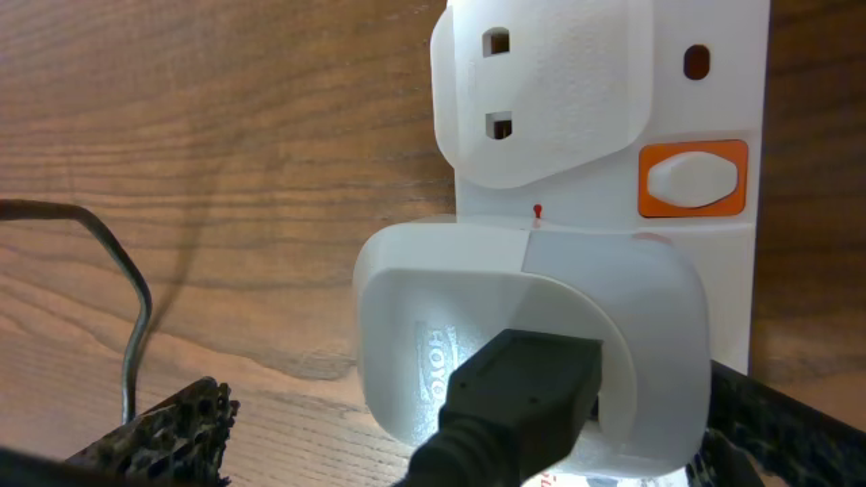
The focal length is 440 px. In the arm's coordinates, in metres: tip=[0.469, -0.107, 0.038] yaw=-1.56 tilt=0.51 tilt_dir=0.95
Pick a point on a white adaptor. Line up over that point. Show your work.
White adaptor: at (600, 94)
Where the gripper would land: (427, 402)
Gap right in the image ≈ 0.031 m
Gap up in the image ≈ 0.065 m
Image right, in the arm's axes = (cos(yaw), sin(yaw)) = (cos(-1.56), sin(-1.56)) = (0.011, -1.000)
Image up, in the arm's axes = (-sin(yaw), cos(yaw)) = (1.000, 0.011)
Move = gap right * image right + gap up * image up = 0.031 * (0.011, -1.000) + 0.065 * (1.000, 0.011) = (0.065, -0.030) m
New position = tip + move = (0.469, -0.107) + (0.065, -0.030) = (0.534, -0.137) m
Distance to move = sqrt(0.065^2 + (-0.030)^2) = 0.072 m
Already lined up (within 0.02 m)? 0.072 >= 0.02, so no
